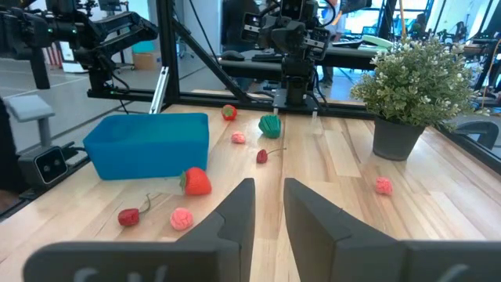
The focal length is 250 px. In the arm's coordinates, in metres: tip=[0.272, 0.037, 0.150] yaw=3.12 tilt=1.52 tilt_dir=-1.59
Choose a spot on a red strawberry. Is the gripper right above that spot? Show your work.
Red strawberry: pixel (196, 183)
Going straight down, the gripper lands: below the image
Gap right in the image ≈ -0.084 m
Gap up in the image ≈ 0.210 m
Image right, in the arm's axes = (cos(yaw), sin(yaw)) = (cos(3.12), sin(3.12)) = (-1.000, 0.022)
Image up, in the arm's axes = (-sin(yaw), cos(yaw)) = (-0.022, -1.000)
Move = gap right × image right + gap up × image up = -0.084 × (-1.000, 0.022) + 0.210 × (-0.022, -1.000) = (0.079, -0.212) m
Target = tip + move = (0.272, 0.037) + (0.079, -0.212) = (0.351, -0.175) m
Length of the move = √(0.079² + (-0.212)²) = 0.226 m
Lined up (within 0.02 m)? 0.226 ≥ 0.02, so no
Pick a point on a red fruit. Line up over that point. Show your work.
Red fruit: pixel (129, 215)
Going straight down, the gripper lands: below the image
Gap right in the image ≈ -0.154 m
Gap up in the image ≈ 0.153 m
Image right, in the arm's axes = (cos(yaw), sin(yaw)) = (cos(3.12), sin(3.12)) = (-1.000, 0.022)
Image up, in the arm's axes = (-sin(yaw), cos(yaw)) = (-0.022, -1.000)
Move = gap right × image right + gap up × image up = -0.154 × (-1.000, 0.022) + 0.153 × (-0.022, -1.000) = (0.151, -0.156) m
Target = tip + move = (0.272, 0.037) + (0.151, -0.156) = (0.423, -0.119) m
Length of the move = √(0.151² + (-0.156)²) = 0.217 m
Lined up before the move (within 0.02 m)? 0.217 ≥ 0.02, so no
